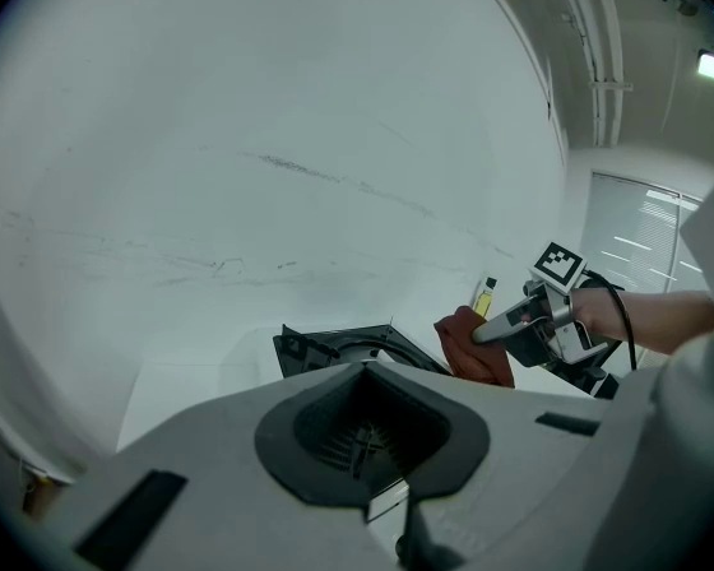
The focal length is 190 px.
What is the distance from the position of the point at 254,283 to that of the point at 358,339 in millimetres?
173

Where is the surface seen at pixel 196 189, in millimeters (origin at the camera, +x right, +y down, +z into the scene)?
(-187, -108, 170)

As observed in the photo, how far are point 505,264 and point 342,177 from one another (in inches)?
32.10

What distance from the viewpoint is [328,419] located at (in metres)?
0.071

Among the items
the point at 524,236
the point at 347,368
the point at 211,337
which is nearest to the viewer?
the point at 347,368

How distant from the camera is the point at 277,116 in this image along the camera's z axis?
0.580ft

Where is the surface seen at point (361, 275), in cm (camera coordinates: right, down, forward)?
(0.8, -1.7, 33.7)

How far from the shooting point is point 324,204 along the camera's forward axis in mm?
256

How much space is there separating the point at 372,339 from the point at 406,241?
19.5cm

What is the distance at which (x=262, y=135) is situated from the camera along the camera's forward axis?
18.0 centimetres

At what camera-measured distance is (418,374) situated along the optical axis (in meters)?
0.095

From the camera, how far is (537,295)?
0.669 ft

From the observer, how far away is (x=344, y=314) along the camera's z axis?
1.150 ft

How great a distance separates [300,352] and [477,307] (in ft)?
2.052

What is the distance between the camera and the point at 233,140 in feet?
0.549

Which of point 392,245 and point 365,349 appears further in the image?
point 392,245

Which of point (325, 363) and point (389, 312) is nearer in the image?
point (325, 363)

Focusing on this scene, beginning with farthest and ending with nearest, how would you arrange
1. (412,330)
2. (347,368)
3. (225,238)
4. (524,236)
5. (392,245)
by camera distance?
(524,236), (412,330), (392,245), (225,238), (347,368)

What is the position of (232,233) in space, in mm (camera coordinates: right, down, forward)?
(-156, -62, 211)

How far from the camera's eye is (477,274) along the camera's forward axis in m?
0.584

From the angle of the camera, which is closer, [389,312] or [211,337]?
[211,337]

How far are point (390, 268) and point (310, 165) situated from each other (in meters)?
0.229

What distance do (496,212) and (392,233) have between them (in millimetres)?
460
